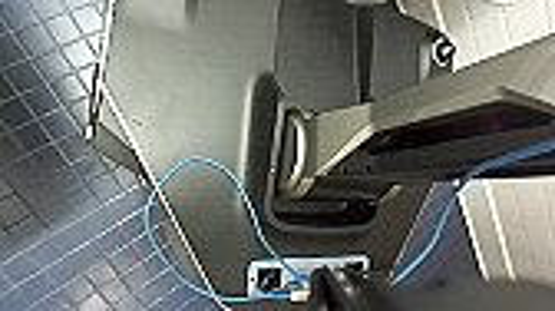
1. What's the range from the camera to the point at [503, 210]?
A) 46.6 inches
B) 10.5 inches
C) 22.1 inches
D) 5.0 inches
A
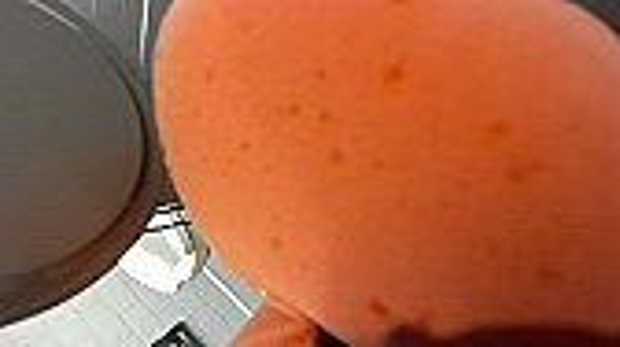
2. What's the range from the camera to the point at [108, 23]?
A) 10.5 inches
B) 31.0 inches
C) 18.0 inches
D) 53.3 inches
B
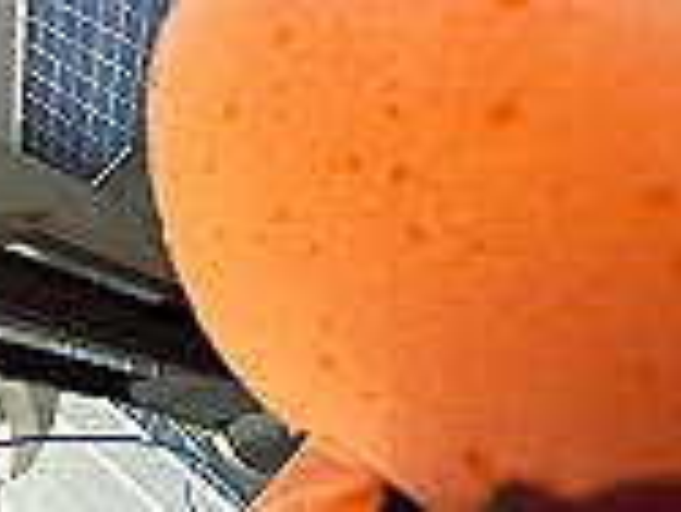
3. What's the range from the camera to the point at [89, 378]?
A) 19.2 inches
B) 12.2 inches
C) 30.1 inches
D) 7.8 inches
B
